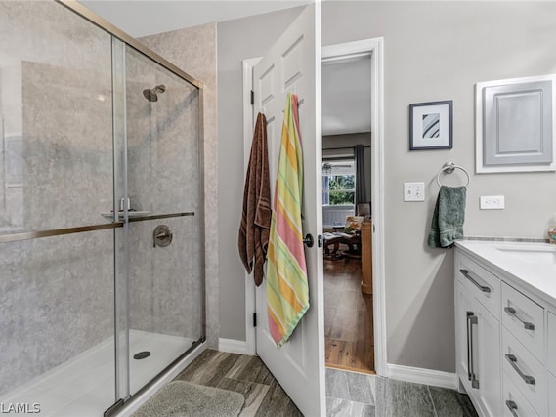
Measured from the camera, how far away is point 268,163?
68.6 inches

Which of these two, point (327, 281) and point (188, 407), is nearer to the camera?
point (188, 407)

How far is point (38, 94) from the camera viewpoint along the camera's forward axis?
1.69m

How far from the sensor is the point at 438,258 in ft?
5.60

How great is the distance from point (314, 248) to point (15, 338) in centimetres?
180

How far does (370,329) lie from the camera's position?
8.07 feet

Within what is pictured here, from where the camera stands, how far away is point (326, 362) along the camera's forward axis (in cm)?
198

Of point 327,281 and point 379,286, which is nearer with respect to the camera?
point 379,286

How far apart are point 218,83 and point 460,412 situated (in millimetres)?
2575

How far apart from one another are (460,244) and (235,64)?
1941 mm

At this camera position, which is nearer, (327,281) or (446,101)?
(446,101)

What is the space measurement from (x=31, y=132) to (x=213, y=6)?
4.74ft

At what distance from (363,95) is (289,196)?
3.26 metres

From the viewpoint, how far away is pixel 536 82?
153 cm

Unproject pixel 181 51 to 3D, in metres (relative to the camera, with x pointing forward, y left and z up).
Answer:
(2.23, 0.76, 1.25)

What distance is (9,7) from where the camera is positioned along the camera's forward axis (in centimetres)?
159

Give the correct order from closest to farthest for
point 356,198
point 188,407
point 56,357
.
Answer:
1. point 188,407
2. point 56,357
3. point 356,198

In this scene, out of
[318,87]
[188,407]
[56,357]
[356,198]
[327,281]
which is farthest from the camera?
[356,198]

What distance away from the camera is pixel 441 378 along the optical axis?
169cm

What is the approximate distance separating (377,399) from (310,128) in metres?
1.55

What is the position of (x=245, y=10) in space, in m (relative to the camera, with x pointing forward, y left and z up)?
(2.02, 0.23, 1.43)

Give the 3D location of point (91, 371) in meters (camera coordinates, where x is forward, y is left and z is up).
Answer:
(1.75, 1.15, -1.01)

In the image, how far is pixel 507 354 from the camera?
41.8 inches
